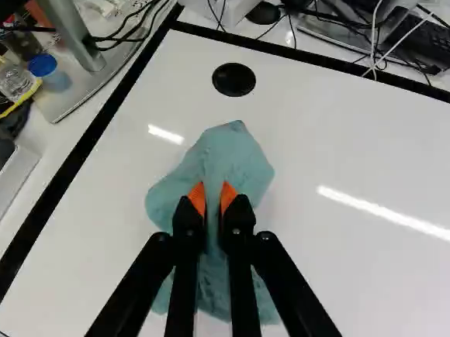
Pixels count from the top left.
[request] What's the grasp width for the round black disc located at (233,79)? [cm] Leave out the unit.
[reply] 8.6
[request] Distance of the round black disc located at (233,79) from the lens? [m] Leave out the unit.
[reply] 0.368
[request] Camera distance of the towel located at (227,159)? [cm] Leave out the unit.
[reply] 17.0
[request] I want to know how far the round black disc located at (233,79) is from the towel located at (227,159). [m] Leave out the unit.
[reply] 0.255
